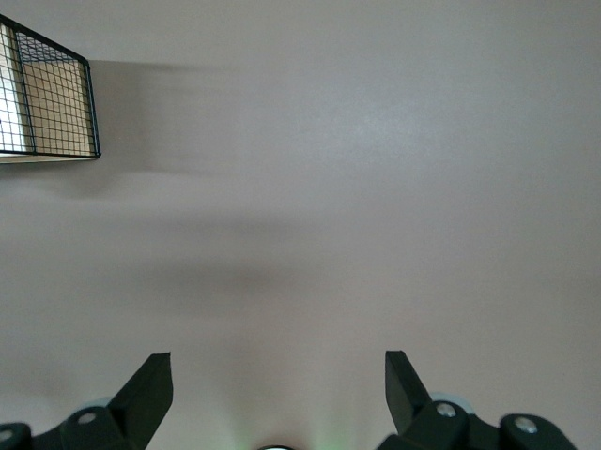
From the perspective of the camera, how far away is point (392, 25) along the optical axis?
565 millimetres

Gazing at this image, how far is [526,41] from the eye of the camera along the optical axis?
56.3 cm

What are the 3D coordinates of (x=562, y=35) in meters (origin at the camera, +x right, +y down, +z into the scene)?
(0.403, -0.298, 0.560)

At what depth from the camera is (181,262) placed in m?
0.632

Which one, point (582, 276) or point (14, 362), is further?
point (14, 362)

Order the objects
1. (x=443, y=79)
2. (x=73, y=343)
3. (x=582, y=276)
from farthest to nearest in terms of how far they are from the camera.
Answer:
1. (x=73, y=343)
2. (x=582, y=276)
3. (x=443, y=79)

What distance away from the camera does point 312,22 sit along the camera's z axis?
0.566 metres

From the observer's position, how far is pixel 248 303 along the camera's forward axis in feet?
2.106

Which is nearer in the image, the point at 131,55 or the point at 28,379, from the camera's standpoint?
the point at 131,55

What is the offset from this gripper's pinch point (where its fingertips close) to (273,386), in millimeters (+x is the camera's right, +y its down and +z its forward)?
(-43, 236, 503)

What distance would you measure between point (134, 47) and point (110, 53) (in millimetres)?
42

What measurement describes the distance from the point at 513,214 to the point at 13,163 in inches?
33.42

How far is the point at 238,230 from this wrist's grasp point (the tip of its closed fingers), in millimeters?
471

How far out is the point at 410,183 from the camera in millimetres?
602

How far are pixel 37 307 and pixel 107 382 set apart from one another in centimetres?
18.6

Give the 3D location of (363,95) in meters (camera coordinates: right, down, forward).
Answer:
(0.098, -0.211, 0.582)

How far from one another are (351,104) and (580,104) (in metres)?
0.366

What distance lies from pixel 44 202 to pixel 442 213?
0.680 metres

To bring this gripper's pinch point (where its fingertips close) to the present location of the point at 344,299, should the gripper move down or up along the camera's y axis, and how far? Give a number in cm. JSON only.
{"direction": "down", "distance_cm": 6.8}

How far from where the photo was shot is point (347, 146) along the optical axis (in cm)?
59.5

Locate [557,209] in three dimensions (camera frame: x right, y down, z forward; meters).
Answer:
(0.427, -0.029, 0.604)

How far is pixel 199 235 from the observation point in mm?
624

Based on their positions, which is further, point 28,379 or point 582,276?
point 28,379

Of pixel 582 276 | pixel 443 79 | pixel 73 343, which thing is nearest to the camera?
pixel 443 79

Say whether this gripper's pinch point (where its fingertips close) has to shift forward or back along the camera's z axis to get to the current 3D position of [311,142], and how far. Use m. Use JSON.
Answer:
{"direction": "forward", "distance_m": 0.431}

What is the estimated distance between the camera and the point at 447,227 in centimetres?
61.3

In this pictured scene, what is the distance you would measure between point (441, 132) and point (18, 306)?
80.1 cm
